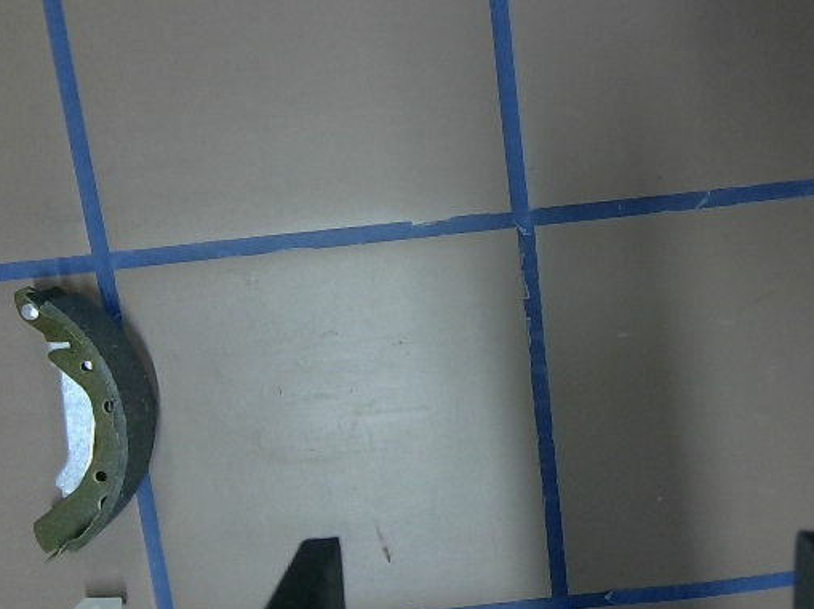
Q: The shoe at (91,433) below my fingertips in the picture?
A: no
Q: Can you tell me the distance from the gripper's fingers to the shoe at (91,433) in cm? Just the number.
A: 36.6
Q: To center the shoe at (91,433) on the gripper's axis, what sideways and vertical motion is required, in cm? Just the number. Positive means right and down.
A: [-25.2, 5.8]
